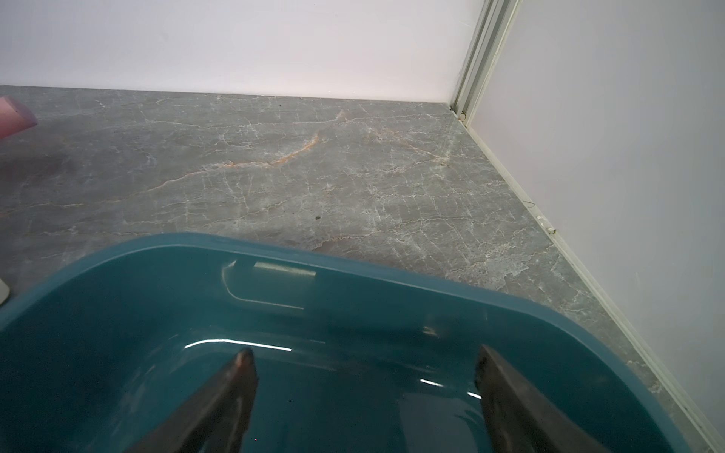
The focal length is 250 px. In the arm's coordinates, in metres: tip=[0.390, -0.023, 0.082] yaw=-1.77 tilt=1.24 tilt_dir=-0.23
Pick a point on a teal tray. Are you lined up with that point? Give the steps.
Teal tray: pixel (118, 313)
Where the gripper would land, going straight down: (354, 406)
Gap right in the picture ≈ -0.118 m
Gap up in the picture ≈ 0.023 m
Picture right, in the arm's axes = (cos(yaw), sin(yaw)) = (cos(-1.77), sin(-1.77)) = (-0.198, -0.980)
Picture up, in the arm's axes = (-sin(yaw), cos(yaw)) = (0.980, -0.198)
Move = gap right × picture right + gap up × picture up = -0.118 × (-0.198, -0.980) + 0.023 × (0.980, -0.198) = (0.046, 0.111) m
Goal = tip + move = (0.390, -0.023) + (0.046, 0.111) = (0.436, 0.088) m
Length of the move = √(0.046² + 0.111²) = 0.120 m
Lined up (within 0.02 m)? 0.120 ≥ 0.02, so no
